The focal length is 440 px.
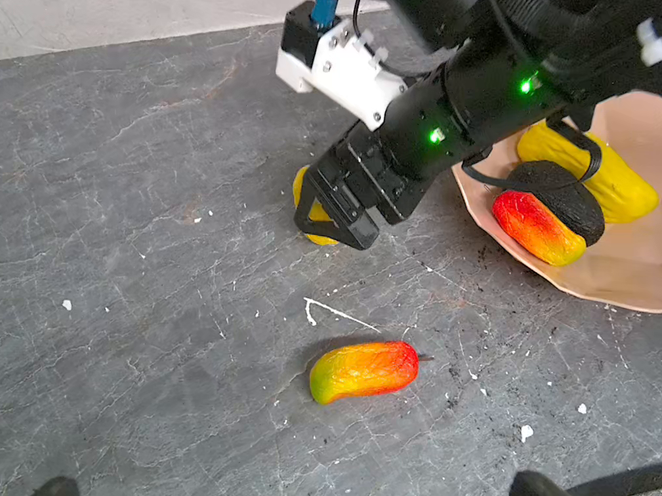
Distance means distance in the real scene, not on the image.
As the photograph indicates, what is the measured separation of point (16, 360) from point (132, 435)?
115 mm

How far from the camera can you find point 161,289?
14.56 inches

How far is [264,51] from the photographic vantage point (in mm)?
553

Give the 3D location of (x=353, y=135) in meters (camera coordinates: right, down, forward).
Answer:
(0.014, -0.071, 0.302)

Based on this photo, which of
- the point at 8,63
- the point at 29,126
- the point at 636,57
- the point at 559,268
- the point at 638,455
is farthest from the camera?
the point at 8,63

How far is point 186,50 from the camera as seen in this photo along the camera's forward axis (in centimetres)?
54.2

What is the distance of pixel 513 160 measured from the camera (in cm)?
46.0

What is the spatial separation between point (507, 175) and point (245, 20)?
1.258 feet

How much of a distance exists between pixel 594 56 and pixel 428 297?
22.2cm

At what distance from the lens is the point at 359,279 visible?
39.4cm

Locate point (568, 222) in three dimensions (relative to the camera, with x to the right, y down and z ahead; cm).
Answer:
(20.5, -2.0, 40.4)

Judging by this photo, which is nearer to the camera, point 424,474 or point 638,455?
point 424,474

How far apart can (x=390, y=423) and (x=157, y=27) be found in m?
0.512

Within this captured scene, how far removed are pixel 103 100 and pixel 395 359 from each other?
415 millimetres

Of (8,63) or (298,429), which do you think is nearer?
(298,429)

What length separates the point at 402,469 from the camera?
0.320 meters

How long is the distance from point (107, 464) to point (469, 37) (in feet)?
1.136

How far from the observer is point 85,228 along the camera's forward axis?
0.394m

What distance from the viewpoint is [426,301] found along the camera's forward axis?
1.280 ft

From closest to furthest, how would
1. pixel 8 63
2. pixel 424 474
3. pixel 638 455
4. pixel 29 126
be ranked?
pixel 424 474, pixel 638 455, pixel 29 126, pixel 8 63

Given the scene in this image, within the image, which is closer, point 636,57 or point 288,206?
point 636,57

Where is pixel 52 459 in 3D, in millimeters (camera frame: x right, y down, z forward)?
(-201, 142, 297)

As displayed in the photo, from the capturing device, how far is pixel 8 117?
0.458 metres
